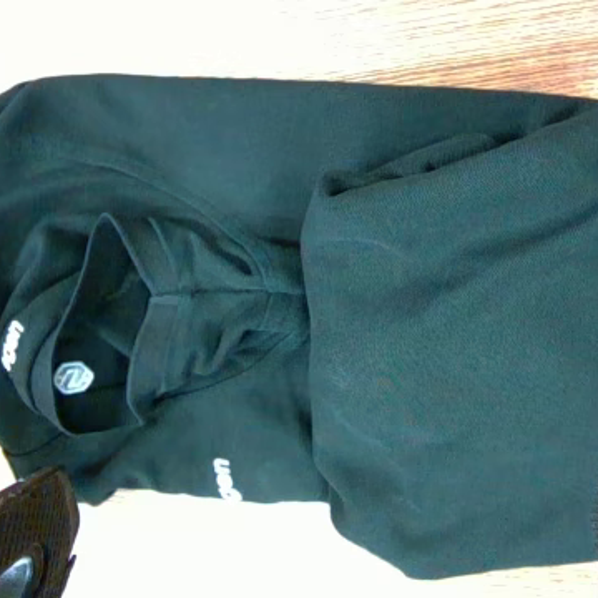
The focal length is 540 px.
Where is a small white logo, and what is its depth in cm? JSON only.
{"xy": [72, 379], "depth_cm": 26.5}
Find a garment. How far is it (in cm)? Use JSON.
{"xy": [323, 366], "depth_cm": 22.4}
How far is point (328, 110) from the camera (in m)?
0.238
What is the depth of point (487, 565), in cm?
23.8
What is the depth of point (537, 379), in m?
0.208
